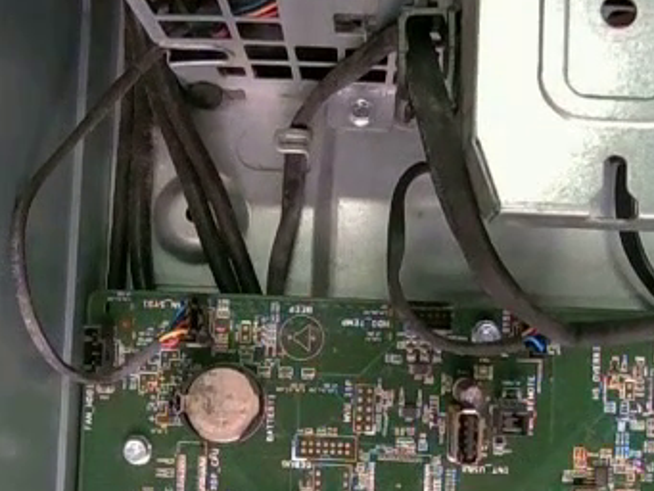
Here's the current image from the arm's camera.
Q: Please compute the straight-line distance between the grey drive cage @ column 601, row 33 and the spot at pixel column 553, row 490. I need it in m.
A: 0.123
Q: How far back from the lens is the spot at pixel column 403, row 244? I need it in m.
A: 0.217
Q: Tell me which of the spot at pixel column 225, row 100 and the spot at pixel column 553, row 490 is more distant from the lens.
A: spot at pixel column 225, row 100
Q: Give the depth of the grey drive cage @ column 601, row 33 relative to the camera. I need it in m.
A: 0.132
